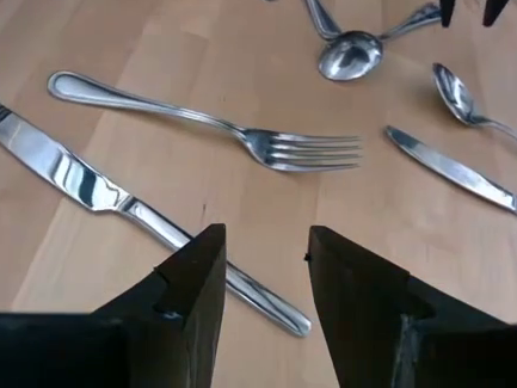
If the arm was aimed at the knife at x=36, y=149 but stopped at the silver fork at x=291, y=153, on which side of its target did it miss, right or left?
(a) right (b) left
(a)
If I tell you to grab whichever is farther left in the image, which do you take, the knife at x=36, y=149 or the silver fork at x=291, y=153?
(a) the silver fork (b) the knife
(b)
